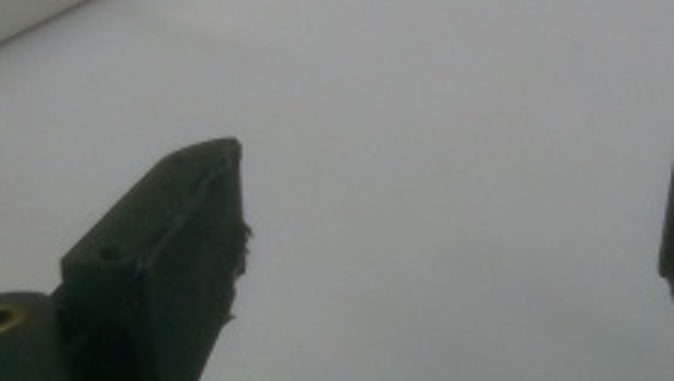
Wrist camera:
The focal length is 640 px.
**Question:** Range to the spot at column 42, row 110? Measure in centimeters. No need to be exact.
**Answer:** I'd say 33 cm.

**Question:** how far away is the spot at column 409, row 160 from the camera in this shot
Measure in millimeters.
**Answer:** Somewhere near 280 mm.

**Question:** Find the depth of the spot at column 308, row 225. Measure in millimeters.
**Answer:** Around 261 mm.

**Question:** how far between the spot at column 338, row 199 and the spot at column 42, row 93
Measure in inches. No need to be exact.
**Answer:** About 7 in apart.

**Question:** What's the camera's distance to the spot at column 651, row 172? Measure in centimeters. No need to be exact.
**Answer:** Roughly 26 cm.

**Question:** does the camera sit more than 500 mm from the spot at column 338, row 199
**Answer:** No.

